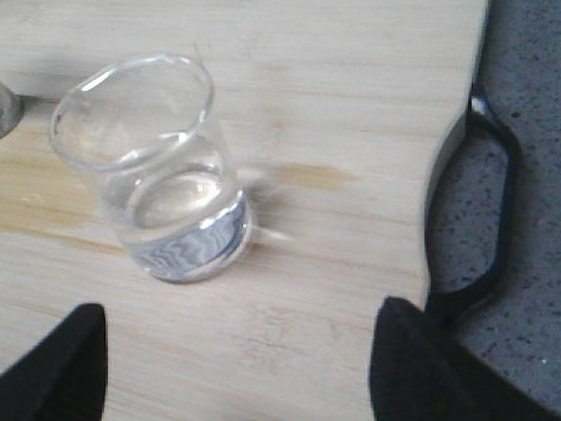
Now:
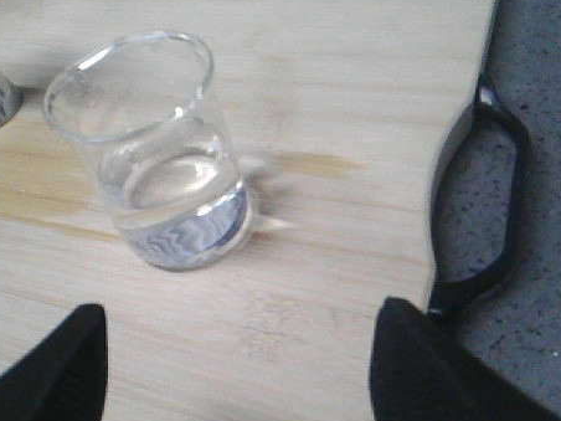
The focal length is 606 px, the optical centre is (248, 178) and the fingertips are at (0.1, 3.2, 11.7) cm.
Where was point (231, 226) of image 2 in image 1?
[231, 239]
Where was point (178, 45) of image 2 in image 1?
[179, 68]
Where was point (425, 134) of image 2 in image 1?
[419, 146]
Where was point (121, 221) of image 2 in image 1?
[125, 236]
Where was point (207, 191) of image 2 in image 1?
[210, 209]
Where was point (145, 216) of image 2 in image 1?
[149, 233]
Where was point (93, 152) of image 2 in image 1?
[98, 175]
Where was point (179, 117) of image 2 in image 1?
[183, 142]
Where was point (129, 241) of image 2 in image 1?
[133, 254]
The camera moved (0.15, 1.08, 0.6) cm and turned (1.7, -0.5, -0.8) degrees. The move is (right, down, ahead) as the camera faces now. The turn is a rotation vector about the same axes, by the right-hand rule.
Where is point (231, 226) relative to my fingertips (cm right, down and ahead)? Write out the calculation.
In image 1: (231, 239)
Lens distortion: small
Corrected for the turn = (231, 239) rotated by (-1.7, 0.5, 0.8) degrees = (235, 257)
Disparity in y = 257 - 226 = 31 px
Pixels from centre = 257 - 178 = 79 px
Depth = (focal length * move down - pixels from centre * move ahead) / disparity = (606 * 1.08 - 79 * 0.6) / 31 = (654.48 - 47.4) / 31 = 607.08 / 31 = 19.6 cm
Right of the camera = (x - centre x) * depth / focal length = (231 - 248) * 19.6 / 606 = -0.5 cm
Down from the camera = (y - centre y) * depth / focal length = (226 - 178) * 19.6 / 606 = 1.6 cm
Offset = (right, down, depth) - fingertips = (-0.5, 1.6, 19.6) - (0.1, 3.2, 11.7) = (-0.6, -1.6, 7.9) cm
Is that point where the fingertips would close? no
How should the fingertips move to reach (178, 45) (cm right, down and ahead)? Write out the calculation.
In image 1: (179, 68)
Lens distortion: small
Corrected for the turn = (179, 68) rotated by (-1.7, 0.5, 0.8) degrees = (186, 86)
Disparity in y = 86 - 45 = 41 px
Pixels from centre = 86 - 178 = -92 px
Depth = (focal length * move down - pixels from centre * move ahead) / disparity = (606 * 1.08 - (-92) * 0.6) / 41 = (654.48 - (-55.2)) / 41 = 709.68 / 41 = 17.3 cm
Right of the camera = (x - centre x) * depth / focal length = (178 - 248) * 17.3 / 606 = -2.0 cm
Down from the camera = (y - centre y) * depth / focal length = (45 - 178) * 17.3 / 606 = -3.8 cm
Offset = (right, down, depth) - fingertips = (-2.0, -3.8, 17.3) - (0.1, 3.2, 11.7) = (-2.1, -7.0, 5.6) cm
Is that point where the fingertips would close? no
